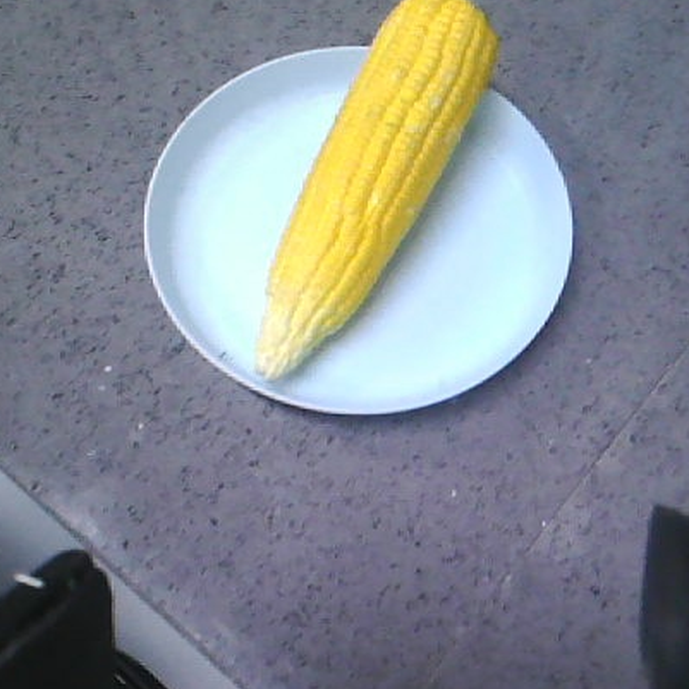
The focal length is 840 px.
1. With columns numbered from the left edge, is the column shift that would bring the plate seen at (469, 289) to the centre negative or positive? Format: JSON
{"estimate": "negative"}
2. Cropping away the half of the image with the part of the plate seen at (469, 289), which half would be kept, left or right? Format: JSON
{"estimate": "left"}
